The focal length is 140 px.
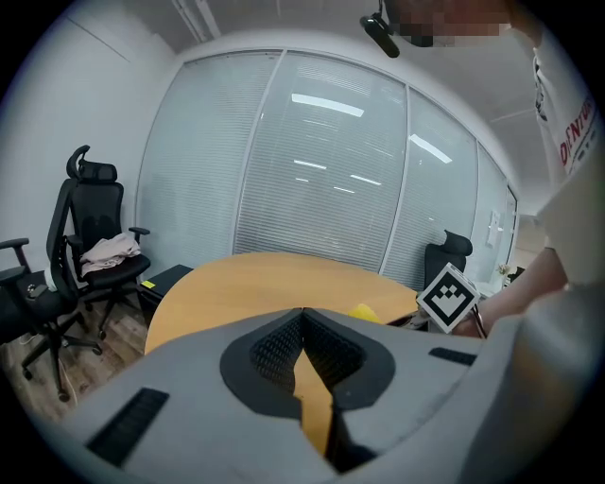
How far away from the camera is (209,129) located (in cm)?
78.8

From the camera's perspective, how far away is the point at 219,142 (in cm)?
81.2

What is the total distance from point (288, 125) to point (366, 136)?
0.539m

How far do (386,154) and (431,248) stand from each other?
0.794m

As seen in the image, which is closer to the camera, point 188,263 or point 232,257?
point 232,257

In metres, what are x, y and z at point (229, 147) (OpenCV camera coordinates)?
(-0.498, -0.635, 0.822)

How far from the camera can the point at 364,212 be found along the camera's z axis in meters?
0.914

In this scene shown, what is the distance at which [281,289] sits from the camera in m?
0.435

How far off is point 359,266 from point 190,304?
0.984 metres

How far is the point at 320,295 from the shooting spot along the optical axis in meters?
0.442

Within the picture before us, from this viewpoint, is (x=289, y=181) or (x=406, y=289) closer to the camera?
(x=406, y=289)

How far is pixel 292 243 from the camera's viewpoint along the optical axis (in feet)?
3.106

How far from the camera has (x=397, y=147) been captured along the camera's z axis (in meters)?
0.827

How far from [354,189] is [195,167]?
1.155 meters

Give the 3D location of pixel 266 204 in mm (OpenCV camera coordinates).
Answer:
(-231, -230, 900)

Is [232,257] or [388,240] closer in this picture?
[232,257]

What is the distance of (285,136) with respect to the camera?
819mm
